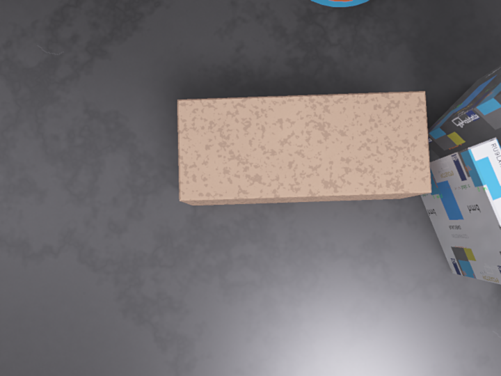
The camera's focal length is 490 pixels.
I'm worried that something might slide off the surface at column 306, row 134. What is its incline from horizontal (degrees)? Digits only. 0
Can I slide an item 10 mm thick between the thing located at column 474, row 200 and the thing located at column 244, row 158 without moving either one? no
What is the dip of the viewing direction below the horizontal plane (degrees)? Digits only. 85
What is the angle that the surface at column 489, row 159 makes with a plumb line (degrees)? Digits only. 90
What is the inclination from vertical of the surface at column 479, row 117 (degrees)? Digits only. 0
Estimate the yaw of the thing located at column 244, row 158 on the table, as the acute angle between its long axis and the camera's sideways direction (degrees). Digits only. 2
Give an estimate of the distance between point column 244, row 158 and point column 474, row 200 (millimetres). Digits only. 104
